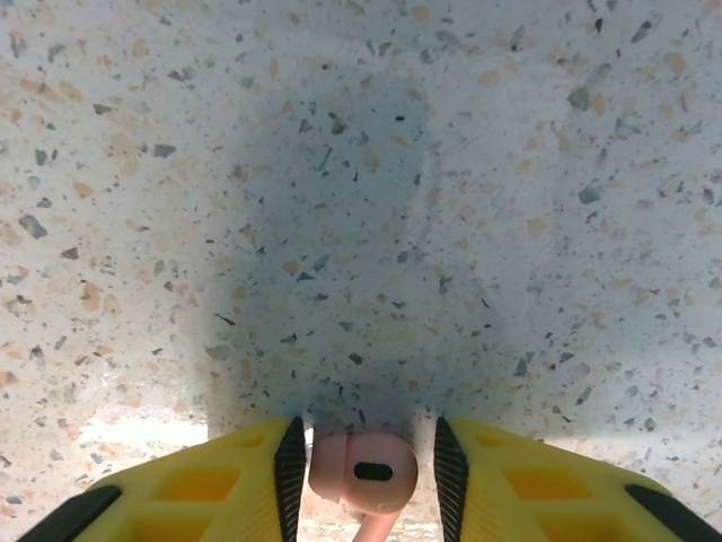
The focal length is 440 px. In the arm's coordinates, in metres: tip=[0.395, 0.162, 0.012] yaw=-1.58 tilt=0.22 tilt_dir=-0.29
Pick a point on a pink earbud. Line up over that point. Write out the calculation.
Pink earbud: at (369, 471)
Going straight down, the gripper lands at: (369, 439)
Offset right in the picture ≈ -0.001 m
Offset up in the picture ≈ 0.000 m
Picture right, in the arm's axes = (cos(yaw), sin(yaw)) = (cos(-1.58), sin(-1.58)) = (-0.009, -1.000)
Picture up, in the arm's axes = (-sin(yaw), cos(yaw)) = (1.000, -0.009)
Move = offset right × picture right + offset up × picture up = -0.001 × (-0.009, -1.000) + 0.000 × (1.000, -0.009) = (0.000, 0.001) m
Goal = tip + move = (0.395, 0.162) + (0.000, 0.001) = (0.395, 0.163) m
Length of the move = √(0.000² + 0.001²) = 0.001 m
Lined up before the move (within 0.02 m)? 0.001 < 0.02, so yes
